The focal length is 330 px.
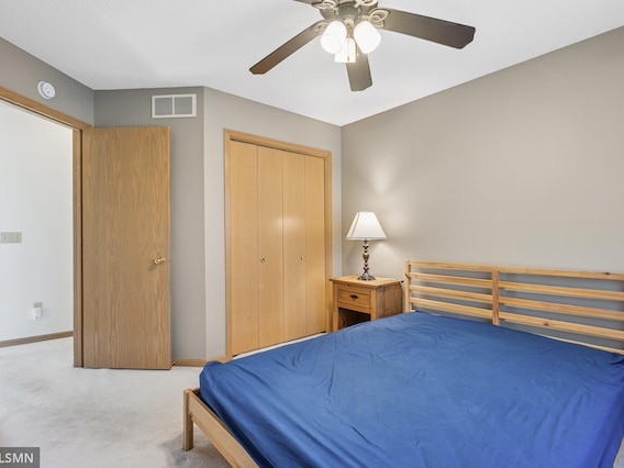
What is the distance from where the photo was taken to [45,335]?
3748 mm

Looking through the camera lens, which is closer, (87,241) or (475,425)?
(475,425)

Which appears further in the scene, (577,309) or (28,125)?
(28,125)

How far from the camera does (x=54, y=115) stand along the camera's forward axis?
266 cm

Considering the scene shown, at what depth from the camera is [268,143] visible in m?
3.47

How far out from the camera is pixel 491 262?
2.75m

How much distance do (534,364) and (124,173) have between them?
131 inches

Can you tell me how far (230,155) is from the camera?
321 centimetres

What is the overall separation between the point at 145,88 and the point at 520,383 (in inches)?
140

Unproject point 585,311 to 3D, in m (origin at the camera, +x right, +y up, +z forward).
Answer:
(1.81, -0.51, 2.18)

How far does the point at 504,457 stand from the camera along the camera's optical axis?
3.44 feet

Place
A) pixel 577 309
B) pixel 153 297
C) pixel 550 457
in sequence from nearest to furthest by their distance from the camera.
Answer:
pixel 550 457 → pixel 577 309 → pixel 153 297

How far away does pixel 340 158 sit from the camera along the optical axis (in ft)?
13.4

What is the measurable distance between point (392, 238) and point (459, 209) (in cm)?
78

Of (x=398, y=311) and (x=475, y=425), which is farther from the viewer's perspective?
(x=398, y=311)

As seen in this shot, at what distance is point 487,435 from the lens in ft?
3.78

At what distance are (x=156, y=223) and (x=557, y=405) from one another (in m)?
2.98

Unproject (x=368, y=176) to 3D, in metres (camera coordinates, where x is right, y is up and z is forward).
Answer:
(0.65, 0.66, 3.77)

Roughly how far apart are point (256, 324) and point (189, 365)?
0.72 metres

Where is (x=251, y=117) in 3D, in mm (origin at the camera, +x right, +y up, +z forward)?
(-611, 1175, 3327)

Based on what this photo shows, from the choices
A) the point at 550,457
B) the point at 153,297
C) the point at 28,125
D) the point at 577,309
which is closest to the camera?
the point at 550,457

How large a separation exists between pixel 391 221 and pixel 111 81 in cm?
293

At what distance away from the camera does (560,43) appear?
230cm
